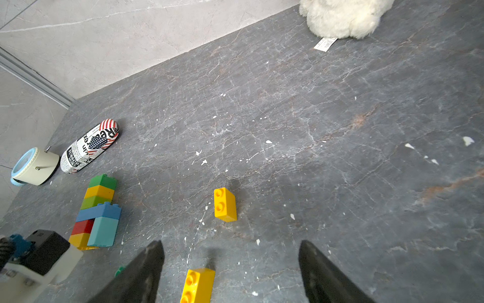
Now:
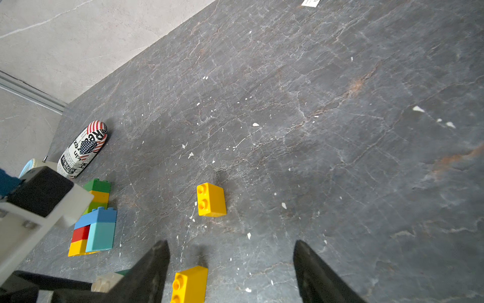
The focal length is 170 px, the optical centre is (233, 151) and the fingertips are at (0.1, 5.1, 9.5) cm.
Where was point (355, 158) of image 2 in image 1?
[357, 180]
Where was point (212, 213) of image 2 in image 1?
[226, 216]
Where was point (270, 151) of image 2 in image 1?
[282, 167]
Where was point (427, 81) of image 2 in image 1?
[416, 124]
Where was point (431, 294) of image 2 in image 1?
[420, 302]
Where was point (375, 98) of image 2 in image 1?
[374, 133]
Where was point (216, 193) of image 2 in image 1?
[231, 198]
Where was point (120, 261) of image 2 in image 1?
[120, 259]
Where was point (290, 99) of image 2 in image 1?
[301, 124]
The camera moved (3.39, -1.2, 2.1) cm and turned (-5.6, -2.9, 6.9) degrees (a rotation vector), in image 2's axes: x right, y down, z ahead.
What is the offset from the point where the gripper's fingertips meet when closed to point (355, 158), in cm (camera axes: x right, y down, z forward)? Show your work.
Match in image 1: (357, 180)
Lens distortion: small, but non-square pixels can throw off triangulation
Depth ≈ 17.2 cm
Right of the camera = (x − centre x) × depth ÷ focal length = (355 − 233) × 17.2 ÷ 170 = 12.3 cm
Down from the camera = (y − centre y) × depth ÷ focal length = (158 − 151) × 17.2 ÷ 170 = 0.7 cm
Offset = (right, down, depth) − fingertips = (12.3, 0.7, 17.2) − (0.1, 5.1, 9.5) = (12.2, -4.4, 7.7) cm
Between the fingers? no
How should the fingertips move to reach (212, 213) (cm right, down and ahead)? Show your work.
Match in image 1: (226, 216)
Lens distortion: small
Without the rotation = (226, 216) rotated by (5.6, 2.9, -6.9) degrees = (241, 197)
Disparity in x = 241 − 212 = 29 px
Pixels from centre = 241 − 233 = 8 px
Depth = (focal length × move right − pixels from centre × move ahead) ÷ disparity = (170 × 3.39 − 8 × 2.1) ÷ 29 = (576.3 − 16.8) ÷ 29 = 559.5 ÷ 29 = 19.3 cm
Right of the camera ≈ -2.4 cm
Down from the camera ≈ 6.5 cm
Offset = (right, down, depth) − fingertips = (-2.4, 6.5, 19.3) − (0.1, 5.1, 9.5) = (-2.5, 1.4, 9.8) cm
Between the fingers? no
